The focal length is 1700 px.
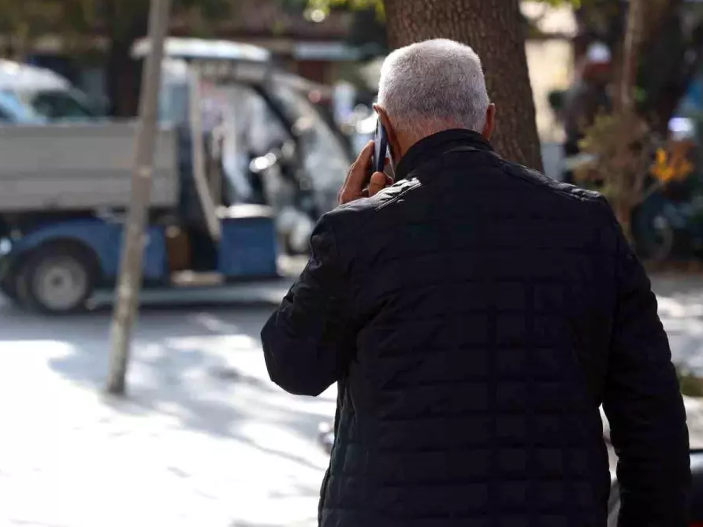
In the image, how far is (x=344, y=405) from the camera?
2769 millimetres

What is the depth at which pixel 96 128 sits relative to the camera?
14764mm

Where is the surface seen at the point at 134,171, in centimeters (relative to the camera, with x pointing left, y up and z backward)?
(135, 57, -1055)

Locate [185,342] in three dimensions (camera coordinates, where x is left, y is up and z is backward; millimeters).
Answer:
(1271, -604, -13024)

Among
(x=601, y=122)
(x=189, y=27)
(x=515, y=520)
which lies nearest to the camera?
(x=515, y=520)

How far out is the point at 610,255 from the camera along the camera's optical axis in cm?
271

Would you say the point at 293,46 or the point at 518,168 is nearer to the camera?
the point at 518,168

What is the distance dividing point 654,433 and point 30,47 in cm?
2511

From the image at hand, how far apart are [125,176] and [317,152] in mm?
5456

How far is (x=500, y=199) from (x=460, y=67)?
0.77ft

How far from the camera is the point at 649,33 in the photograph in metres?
19.6

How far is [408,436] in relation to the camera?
8.53 ft

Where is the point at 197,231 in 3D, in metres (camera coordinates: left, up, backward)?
(1.37, 0.28, -15.15)

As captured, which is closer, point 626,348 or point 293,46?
point 626,348

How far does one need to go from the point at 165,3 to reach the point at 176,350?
3231 millimetres

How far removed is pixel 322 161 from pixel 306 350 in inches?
686

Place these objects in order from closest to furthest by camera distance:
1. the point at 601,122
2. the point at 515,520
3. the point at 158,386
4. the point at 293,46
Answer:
the point at 515,520 → the point at 158,386 → the point at 601,122 → the point at 293,46

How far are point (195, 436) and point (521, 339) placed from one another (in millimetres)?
6563

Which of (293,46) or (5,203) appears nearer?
(5,203)

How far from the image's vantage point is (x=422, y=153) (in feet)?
9.12

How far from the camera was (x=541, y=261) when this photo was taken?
8.72ft

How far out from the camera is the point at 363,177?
298cm

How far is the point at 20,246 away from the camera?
14608mm
